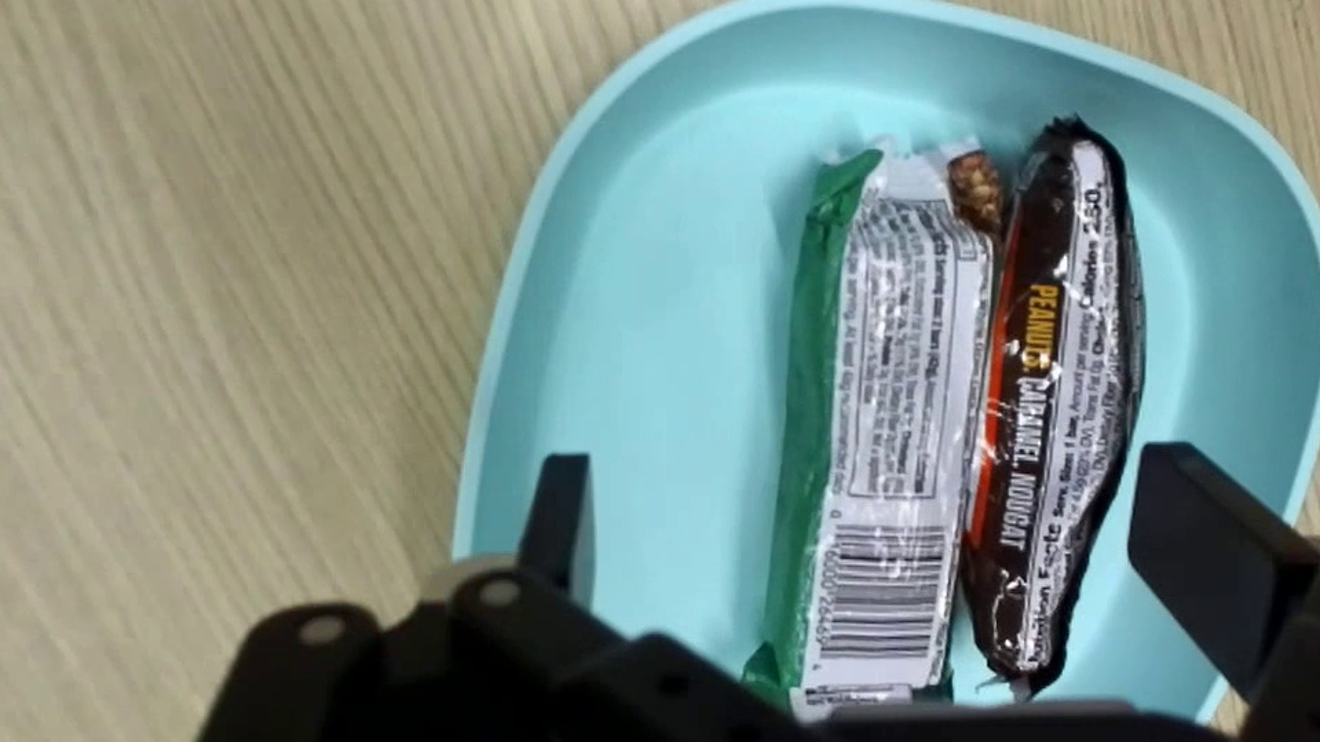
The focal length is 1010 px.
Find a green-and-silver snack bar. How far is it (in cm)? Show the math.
Location: (899, 442)
Opposite edges: (785, 418), (973, 441)
Apparent span = √((973 - 785)² + (441 - 418)²) = 189 px
Actual span ≈ 4.0 cm
Depth = focal length · actual span / apparent span = 1010 · 4.0 / 189 = 21.4 cm
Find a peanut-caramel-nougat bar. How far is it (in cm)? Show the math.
Location: (1049, 427)
Opposite edges: (991, 399), (1133, 419)
Apparent span = √((1133 - 991)² + (419 - 399)²) = 143 px
Actual span ≈ 3.0 cm
Depth = focal length · actual span / apparent span = 1010 · 3.0 / 143 = 21.2 cm
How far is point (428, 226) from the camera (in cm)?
20.8
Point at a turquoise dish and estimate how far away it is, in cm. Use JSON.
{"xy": [668, 302], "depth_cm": 22.1}
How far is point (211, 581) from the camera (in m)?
0.218
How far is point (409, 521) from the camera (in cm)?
22.2
